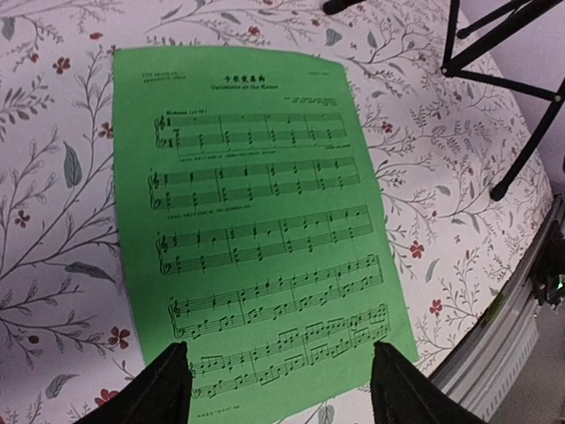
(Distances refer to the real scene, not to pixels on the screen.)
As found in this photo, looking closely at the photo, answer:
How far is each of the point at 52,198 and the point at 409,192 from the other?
0.979 ft

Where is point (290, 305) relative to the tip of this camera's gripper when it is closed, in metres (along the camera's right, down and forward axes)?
(0.007, 0.017, 0.113)

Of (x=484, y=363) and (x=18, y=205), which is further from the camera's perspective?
(x=484, y=363)

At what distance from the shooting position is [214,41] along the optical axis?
0.231 meters

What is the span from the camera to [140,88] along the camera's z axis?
199 millimetres

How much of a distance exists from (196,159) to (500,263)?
378mm

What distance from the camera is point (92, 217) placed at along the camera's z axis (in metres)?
0.170

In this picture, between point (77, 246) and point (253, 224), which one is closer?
point (77, 246)

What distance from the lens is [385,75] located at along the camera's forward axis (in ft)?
0.989

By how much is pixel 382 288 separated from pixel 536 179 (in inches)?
17.85

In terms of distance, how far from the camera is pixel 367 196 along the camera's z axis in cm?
24.9

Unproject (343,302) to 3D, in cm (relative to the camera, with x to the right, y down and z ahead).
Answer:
(5.0, 7.3, 22.2)

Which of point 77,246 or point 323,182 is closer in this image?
point 77,246

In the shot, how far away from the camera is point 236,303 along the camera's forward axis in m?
0.193

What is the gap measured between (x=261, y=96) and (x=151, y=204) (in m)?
0.123

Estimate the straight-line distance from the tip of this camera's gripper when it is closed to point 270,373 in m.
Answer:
0.116

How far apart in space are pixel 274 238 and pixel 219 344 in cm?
8.3

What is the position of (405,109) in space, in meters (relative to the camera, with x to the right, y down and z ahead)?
(0.138, -0.109, 0.300)

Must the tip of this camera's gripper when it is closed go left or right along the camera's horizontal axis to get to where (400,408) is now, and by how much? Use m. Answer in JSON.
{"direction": "right", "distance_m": 0.034}

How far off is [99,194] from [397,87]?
0.311 m

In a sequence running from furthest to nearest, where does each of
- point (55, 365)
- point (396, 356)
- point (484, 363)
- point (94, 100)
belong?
point (484, 363), point (94, 100), point (55, 365), point (396, 356)

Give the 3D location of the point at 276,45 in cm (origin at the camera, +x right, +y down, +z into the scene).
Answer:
(-0.3, -15.2, 25.5)

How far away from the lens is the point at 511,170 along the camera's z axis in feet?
0.972

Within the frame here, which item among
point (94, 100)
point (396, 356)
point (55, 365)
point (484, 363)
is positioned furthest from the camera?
point (484, 363)

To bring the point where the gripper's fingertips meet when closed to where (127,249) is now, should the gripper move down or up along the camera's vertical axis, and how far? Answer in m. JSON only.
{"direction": "up", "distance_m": 0.025}

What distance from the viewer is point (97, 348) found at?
0.502 feet

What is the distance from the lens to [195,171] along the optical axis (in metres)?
0.203
